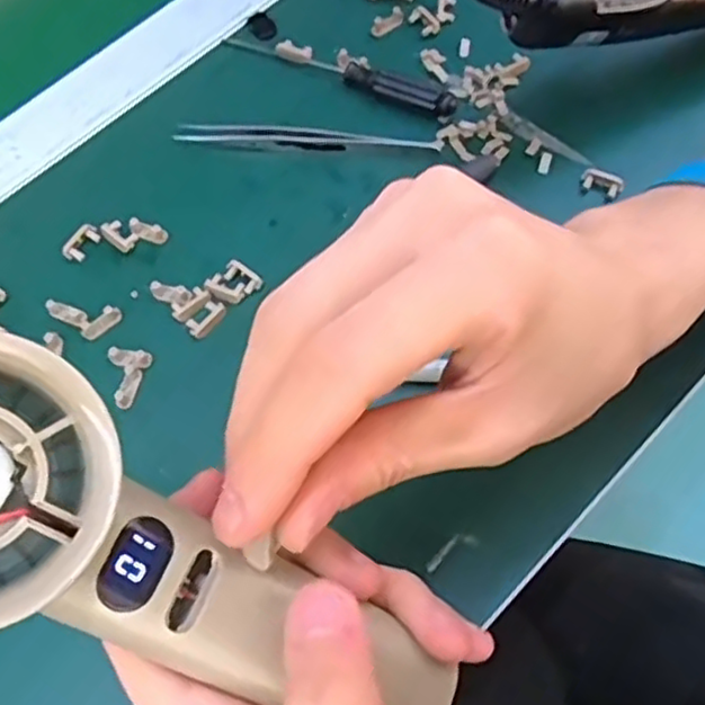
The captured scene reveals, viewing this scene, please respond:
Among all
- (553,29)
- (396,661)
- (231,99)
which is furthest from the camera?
(231,99)

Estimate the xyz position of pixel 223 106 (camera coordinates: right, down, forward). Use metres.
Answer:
(-0.067, -0.128, 0.387)

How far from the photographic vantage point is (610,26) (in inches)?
12.41

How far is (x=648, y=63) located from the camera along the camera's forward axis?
36.0 cm

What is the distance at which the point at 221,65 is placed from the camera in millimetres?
400

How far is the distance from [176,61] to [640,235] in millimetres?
281

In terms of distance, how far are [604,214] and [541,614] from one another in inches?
10.82

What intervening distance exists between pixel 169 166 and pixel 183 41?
0.283 ft

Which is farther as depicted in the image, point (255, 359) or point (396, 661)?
point (396, 661)

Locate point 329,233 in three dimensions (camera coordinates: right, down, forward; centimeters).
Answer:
(-1.1, -5.7, 35.8)

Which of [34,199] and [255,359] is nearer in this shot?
[255,359]

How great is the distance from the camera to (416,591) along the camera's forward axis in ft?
0.666

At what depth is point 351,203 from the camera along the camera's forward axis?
361 mm

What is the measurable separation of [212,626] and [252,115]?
0.280 metres

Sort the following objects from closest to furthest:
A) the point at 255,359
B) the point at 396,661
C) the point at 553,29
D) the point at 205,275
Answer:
the point at 255,359 → the point at 396,661 → the point at 553,29 → the point at 205,275

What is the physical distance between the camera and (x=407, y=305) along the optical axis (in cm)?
15.0

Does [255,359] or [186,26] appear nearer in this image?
[255,359]

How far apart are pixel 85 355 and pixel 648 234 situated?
0.788 feet

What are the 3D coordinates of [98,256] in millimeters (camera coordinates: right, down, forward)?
(-121, -46, 355)

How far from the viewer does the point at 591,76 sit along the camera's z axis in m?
0.373

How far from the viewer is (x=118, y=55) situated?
1.349 feet

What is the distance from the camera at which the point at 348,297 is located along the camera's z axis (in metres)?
0.161

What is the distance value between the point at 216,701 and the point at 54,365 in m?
0.087
